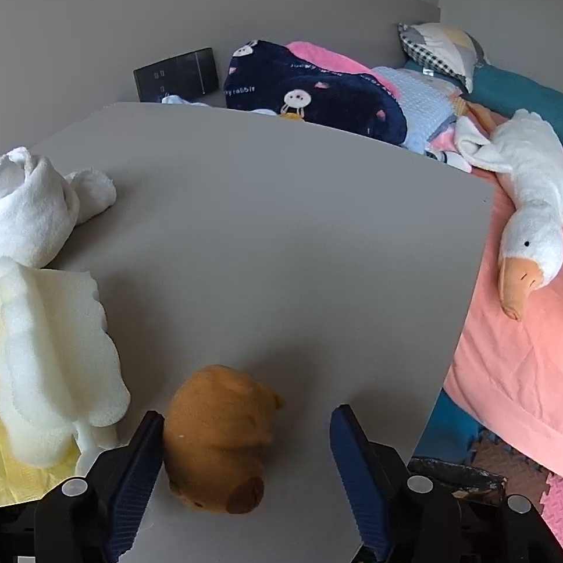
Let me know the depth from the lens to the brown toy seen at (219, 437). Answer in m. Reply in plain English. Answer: In camera coordinates, the brown toy seen at (219, 437) has a depth of 0.097 m.
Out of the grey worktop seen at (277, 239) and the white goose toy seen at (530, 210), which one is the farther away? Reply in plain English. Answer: Of the pair the grey worktop seen at (277, 239) and the white goose toy seen at (530, 210), the one farther out is the white goose toy.
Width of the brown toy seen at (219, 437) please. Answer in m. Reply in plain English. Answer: Edge to edge, the brown toy seen at (219, 437) spans 0.031 m.
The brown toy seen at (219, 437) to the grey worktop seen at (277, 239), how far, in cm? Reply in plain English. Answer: Measured point to point, the brown toy seen at (219, 437) and the grey worktop seen at (277, 239) are 12.4 cm apart.
